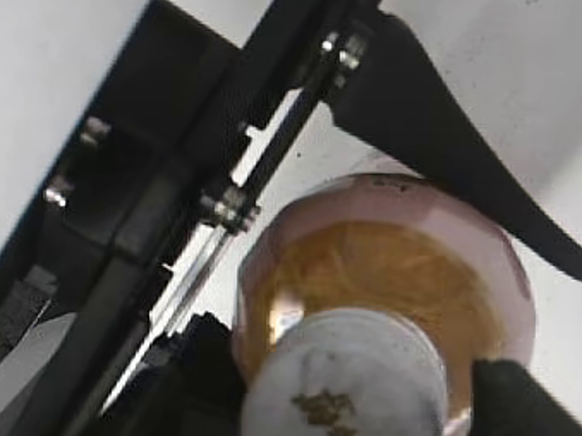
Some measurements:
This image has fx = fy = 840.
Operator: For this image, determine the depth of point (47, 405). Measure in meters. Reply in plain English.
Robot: I'd estimate 0.190 metres.
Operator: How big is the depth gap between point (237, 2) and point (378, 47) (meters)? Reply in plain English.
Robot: 0.164 metres more distance.
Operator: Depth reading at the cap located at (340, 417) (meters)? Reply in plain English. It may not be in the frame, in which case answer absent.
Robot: Estimated at 0.118 metres.
